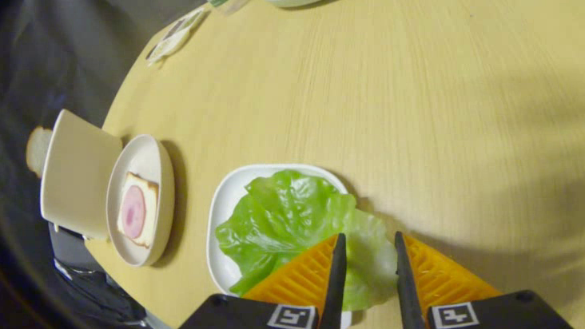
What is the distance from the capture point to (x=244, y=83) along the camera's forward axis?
329 mm

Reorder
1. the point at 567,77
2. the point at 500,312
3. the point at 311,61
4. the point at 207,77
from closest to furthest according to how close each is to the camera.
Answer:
the point at 500,312 → the point at 567,77 → the point at 311,61 → the point at 207,77

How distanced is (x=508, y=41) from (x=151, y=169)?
0.491 meters

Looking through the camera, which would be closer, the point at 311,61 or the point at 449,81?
the point at 449,81

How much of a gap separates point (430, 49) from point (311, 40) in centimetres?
15.2

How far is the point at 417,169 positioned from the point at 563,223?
12.8 centimetres

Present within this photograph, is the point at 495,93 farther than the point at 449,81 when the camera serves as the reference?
No

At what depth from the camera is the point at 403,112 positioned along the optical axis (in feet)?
0.663

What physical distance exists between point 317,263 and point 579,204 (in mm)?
190

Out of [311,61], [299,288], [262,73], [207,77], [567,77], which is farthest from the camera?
[207,77]

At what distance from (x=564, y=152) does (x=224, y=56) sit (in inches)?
18.18

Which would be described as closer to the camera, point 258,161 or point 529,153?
point 529,153

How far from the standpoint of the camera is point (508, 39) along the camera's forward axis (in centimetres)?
16.3

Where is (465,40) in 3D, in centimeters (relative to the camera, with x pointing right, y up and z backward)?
(16.3, 14.2, -18.9)

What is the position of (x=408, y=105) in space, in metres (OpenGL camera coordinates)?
(0.097, 0.058, -0.202)

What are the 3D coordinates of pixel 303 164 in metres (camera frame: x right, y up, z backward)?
(0.009, 0.000, -0.236)

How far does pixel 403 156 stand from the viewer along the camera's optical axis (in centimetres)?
19.0

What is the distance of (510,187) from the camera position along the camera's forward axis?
13.8cm

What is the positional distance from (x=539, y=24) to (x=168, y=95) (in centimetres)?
58.4

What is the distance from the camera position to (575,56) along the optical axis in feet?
0.379

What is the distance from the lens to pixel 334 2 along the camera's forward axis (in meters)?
0.309

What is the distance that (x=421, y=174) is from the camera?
179 millimetres

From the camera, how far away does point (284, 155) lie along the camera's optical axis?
0.825 feet
